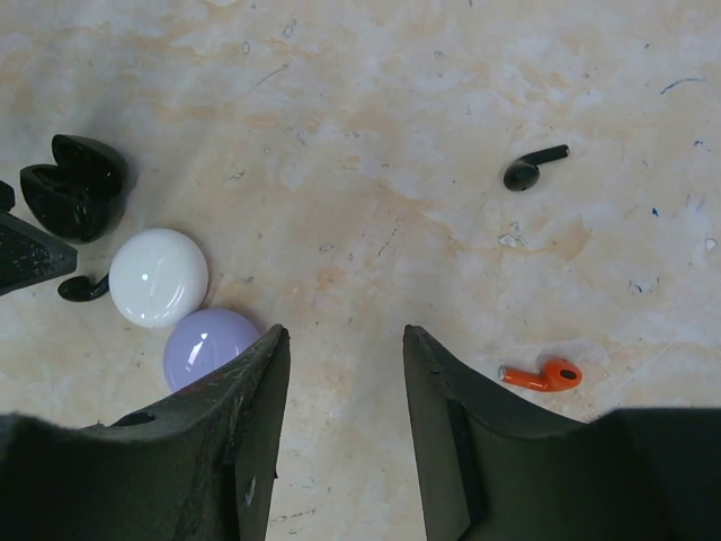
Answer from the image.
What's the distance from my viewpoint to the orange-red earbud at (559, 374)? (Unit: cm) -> That's 18.4 cm.
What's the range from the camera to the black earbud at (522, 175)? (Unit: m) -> Roughly 0.192 m.
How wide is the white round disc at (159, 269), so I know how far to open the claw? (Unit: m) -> 0.048 m, roughly.
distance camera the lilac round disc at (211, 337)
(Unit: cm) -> 20.3 cm from the camera.
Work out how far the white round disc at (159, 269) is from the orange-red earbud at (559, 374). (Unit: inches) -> Best guess: 7.3 in.
